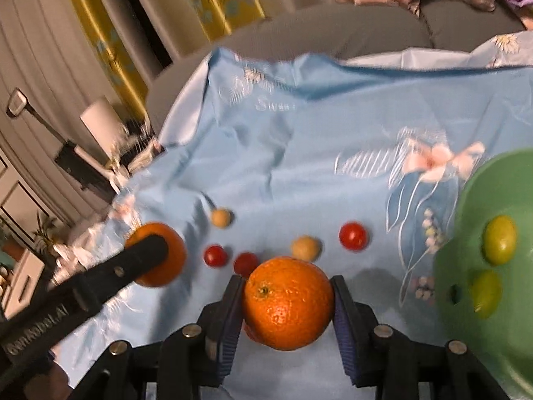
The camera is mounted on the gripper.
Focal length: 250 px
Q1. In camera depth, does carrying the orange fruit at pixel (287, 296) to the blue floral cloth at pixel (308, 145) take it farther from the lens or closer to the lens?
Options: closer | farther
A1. farther

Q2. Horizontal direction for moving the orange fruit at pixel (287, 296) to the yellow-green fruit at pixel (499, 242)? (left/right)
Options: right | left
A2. right

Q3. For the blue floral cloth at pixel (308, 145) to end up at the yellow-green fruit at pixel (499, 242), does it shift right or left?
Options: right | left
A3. right

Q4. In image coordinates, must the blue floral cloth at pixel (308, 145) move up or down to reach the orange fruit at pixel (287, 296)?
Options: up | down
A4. down

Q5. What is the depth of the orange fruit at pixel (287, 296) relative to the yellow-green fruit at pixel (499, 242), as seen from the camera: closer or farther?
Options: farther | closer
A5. closer

